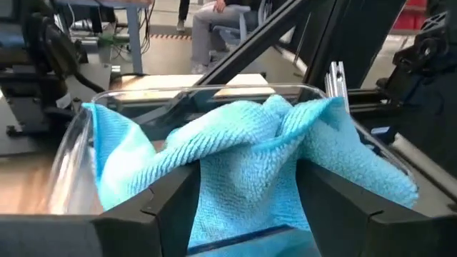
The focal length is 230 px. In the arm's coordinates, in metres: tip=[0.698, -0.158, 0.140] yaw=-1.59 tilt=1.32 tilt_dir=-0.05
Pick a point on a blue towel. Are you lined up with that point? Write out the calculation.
Blue towel: at (243, 157)
Where the gripper would land if lowered straight down: (251, 170)
Gap right in the picture: about -0.007 m
Gap up in the picture: about -0.008 m (measured in the arm's xy plane; from this camera angle, the point appears above the landing spot)
Picture right, in the arm's axes = (cos(yaw), sin(yaw)) = (cos(-1.59), sin(-1.59)) = (-0.019, -1.000)
Picture up, in the arm's axes = (-sin(yaw), cos(yaw)) = (1.000, -0.019)
Move = gap right * picture right + gap up * picture up = -0.007 * (-0.019, -1.000) + (-0.008) * (1.000, -0.019) = (-0.008, 0.007) m
New position = tip + move = (0.698, -0.158) + (-0.008, 0.007) = (0.690, -0.151) m
Distance to move = sqrt((-0.008)^2 + 0.007^2) = 0.011 m
Lined up (within 0.02 m)? 0.011 < 0.02, so yes
